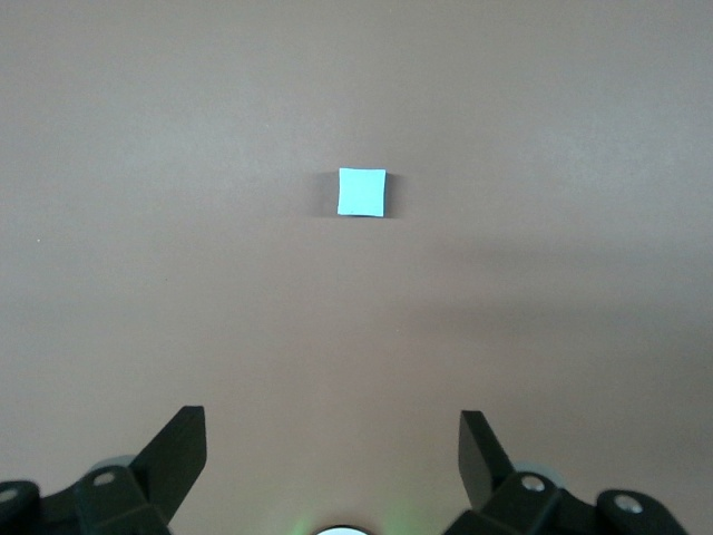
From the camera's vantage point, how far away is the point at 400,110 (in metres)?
0.59

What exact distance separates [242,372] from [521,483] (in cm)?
60.1

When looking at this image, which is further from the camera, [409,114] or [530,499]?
[409,114]

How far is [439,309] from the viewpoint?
0.63 meters

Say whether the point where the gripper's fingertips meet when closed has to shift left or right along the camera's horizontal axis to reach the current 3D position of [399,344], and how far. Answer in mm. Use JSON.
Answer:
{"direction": "right", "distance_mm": 69}

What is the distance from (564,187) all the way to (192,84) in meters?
0.54

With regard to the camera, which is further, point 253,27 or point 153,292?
point 153,292

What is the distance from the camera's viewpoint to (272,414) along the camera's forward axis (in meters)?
0.67

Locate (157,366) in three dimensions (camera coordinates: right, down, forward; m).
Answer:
(-0.310, 0.144, 0.658)

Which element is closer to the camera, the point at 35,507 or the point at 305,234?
the point at 35,507

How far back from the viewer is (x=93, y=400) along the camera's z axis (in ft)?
2.20

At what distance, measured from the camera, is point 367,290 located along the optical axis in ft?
2.07

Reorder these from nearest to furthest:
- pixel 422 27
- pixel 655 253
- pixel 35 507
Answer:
pixel 35 507 < pixel 422 27 < pixel 655 253

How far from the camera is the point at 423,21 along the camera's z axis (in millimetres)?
573

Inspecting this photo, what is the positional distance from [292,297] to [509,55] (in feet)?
1.47

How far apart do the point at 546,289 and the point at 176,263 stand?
541 millimetres

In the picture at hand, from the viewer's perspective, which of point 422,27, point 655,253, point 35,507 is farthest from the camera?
point 655,253

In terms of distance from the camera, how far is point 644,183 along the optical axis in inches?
23.50

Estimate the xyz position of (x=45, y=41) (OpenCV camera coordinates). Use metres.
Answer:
(-0.432, -0.316, 0.588)

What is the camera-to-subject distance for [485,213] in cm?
61.0

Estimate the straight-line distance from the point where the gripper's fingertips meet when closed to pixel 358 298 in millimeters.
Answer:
470

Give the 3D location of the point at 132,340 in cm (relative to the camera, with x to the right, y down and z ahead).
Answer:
(-34.7, 10.4, 65.3)

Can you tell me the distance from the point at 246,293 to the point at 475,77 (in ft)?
1.45

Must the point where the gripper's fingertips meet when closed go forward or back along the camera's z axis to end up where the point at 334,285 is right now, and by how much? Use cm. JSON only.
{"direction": "forward", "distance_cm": 46.7}

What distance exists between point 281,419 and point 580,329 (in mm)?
470

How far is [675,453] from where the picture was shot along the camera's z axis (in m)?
0.65

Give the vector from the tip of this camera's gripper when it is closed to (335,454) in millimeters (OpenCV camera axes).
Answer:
(-27, 222, 508)
